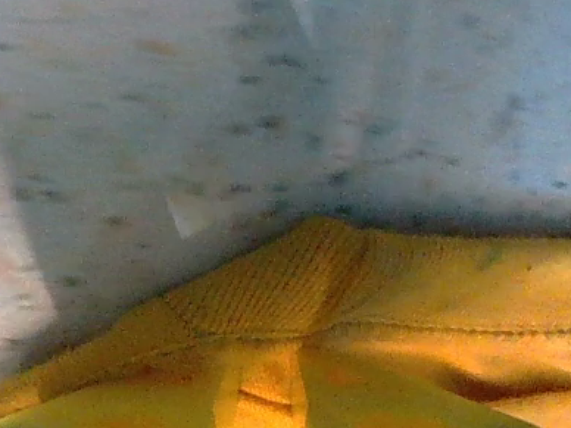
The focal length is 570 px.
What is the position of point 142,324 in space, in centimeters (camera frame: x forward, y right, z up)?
(7.8, -2.0, -1.5)

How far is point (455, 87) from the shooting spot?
0.230 ft

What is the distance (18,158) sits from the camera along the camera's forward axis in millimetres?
60

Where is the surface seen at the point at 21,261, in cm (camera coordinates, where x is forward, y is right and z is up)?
(6.9, -3.3, -0.6)

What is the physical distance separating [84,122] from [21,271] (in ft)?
0.08

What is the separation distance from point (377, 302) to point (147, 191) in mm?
39

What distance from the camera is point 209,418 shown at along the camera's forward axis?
7.1cm

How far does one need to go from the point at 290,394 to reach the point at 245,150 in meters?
0.04

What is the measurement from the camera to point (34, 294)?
74 millimetres

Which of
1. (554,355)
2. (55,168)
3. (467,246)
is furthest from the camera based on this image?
(554,355)

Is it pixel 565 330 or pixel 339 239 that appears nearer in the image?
pixel 339 239

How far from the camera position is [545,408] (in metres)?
0.12

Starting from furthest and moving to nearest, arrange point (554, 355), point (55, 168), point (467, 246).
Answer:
point (554, 355), point (467, 246), point (55, 168)

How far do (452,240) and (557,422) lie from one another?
2.59 inches

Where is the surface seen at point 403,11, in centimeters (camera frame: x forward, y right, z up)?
(6.1, 1.3, 2.2)

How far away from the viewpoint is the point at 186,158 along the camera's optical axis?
2.60 inches

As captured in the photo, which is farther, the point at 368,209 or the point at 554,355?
the point at 554,355

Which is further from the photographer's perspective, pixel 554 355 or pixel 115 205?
pixel 554 355

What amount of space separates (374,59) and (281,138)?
0.046ft

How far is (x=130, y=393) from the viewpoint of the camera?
74mm

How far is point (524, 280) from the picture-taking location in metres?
0.10

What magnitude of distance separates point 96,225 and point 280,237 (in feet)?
0.08

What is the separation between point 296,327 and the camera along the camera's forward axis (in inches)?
3.30
